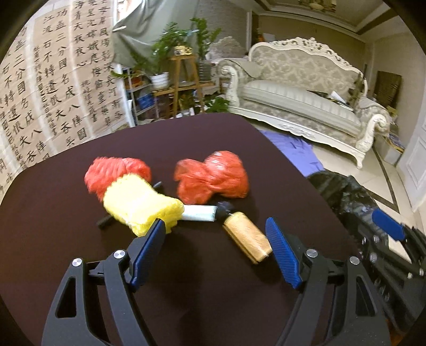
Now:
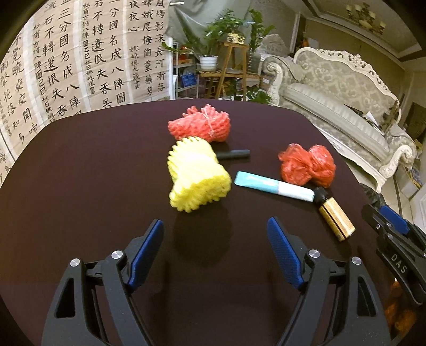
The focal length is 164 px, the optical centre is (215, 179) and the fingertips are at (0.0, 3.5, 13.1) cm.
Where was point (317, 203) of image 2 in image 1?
[220, 221]
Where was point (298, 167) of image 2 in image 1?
[193, 184]
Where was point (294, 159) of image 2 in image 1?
[186, 177]
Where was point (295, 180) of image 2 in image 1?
[193, 200]
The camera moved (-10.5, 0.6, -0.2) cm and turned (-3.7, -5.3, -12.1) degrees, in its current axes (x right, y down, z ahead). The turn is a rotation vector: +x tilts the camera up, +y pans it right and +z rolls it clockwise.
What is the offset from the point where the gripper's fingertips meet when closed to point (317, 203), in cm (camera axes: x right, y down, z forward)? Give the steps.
Match in image 1: (220, 221)
Lens distortion: too large to triangulate
Depth by eye ~ 15.9 cm
Right of the camera ~ 11.7 cm
Down from the camera ~ 2.7 cm
Offset = (right, down, depth) - fingertips = (11.7, 2.7, 15.9) - (0.0, 3.5, 13.1) = (11.7, -0.8, 2.8) cm
Between the fingers? no
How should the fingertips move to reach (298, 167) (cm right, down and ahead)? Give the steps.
Match in image 1: (193, 184)
Lens distortion: too large to triangulate
Depth by eye ~ 17.4 cm
Right of the camera ~ 9.7 cm
Down from the camera ~ -1.5 cm
Offset = (right, down, depth) - fingertips = (9.7, -1.5, 17.4) - (0.0, 3.5, 13.1) = (9.7, -5.0, 4.3) cm
Between the fingers? no
